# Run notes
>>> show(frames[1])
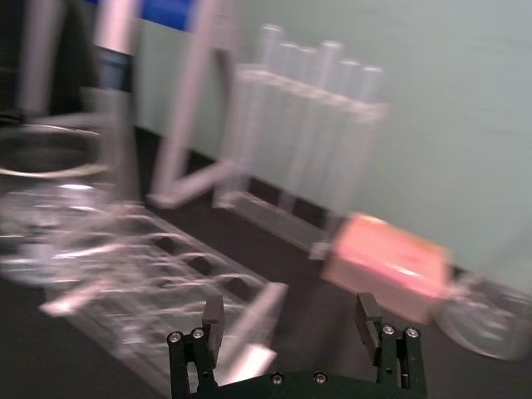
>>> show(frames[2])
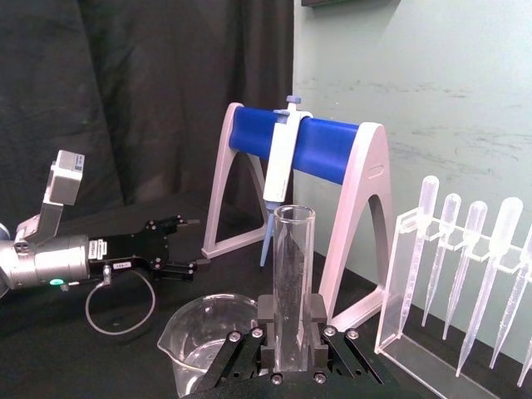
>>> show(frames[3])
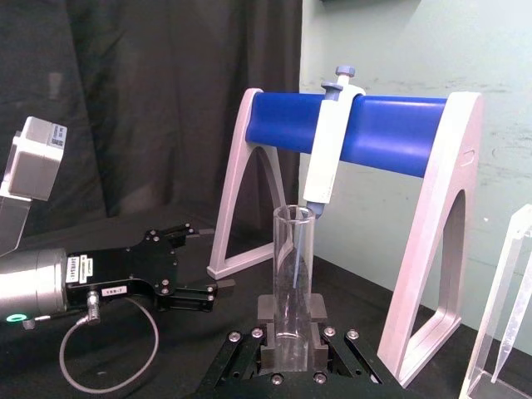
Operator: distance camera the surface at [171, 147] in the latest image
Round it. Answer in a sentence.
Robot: That's 76 cm.
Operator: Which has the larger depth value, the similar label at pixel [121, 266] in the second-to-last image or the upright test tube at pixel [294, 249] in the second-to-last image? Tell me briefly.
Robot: Probably the similar label.
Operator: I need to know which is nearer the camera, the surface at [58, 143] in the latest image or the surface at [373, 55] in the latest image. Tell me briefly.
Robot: The surface at [58, 143] in the latest image, I think.
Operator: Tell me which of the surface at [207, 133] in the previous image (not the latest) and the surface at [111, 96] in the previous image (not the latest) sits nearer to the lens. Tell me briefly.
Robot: The surface at [111, 96] in the previous image (not the latest).
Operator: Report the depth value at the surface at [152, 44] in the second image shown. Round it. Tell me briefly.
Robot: Roughly 75 cm.
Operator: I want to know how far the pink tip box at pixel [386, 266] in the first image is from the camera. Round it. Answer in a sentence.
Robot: The depth is 35 cm.
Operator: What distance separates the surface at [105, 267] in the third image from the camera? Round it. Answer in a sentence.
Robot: It's roughly 30 cm from the lens.
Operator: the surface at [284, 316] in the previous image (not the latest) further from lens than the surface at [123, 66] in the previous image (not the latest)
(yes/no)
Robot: No.
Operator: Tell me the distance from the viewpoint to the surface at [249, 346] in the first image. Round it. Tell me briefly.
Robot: Around 29 cm.
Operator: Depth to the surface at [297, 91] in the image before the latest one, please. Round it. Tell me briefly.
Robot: About 95 cm from the camera.
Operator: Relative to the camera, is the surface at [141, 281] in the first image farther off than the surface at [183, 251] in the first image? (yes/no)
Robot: No.
